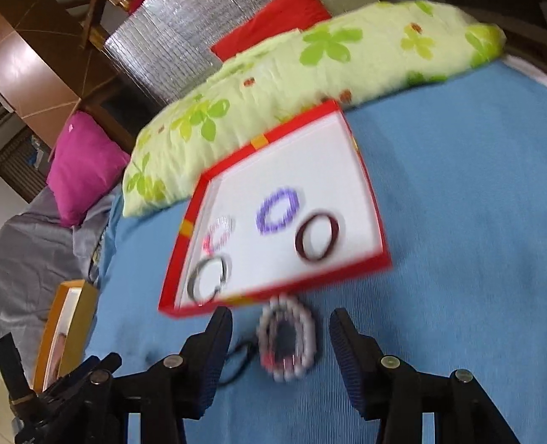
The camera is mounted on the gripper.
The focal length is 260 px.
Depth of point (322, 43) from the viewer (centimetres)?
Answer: Around 31.0cm.
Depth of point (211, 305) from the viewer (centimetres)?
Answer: Around 24.7cm.
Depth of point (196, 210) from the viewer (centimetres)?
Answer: Around 41.0cm.
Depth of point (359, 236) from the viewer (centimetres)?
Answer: Around 21.7cm.
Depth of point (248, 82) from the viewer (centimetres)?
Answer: Around 36.1cm.
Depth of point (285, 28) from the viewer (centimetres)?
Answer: Around 66.5cm.
